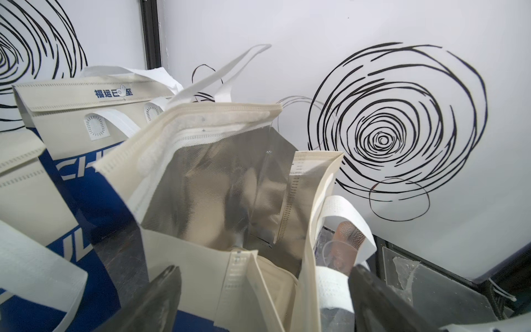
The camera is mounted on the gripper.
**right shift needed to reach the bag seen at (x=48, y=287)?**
No.

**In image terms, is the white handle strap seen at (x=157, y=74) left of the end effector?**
Yes.

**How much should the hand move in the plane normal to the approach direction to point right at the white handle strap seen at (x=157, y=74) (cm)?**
Left by 15.8 cm, up by 8.0 cm.

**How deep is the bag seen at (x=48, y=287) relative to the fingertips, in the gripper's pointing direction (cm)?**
1.9 cm.

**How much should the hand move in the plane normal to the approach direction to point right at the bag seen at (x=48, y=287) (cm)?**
Left by 15.3 cm, down by 4.2 cm.

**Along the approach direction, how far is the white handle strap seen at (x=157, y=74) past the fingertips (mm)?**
244 mm.

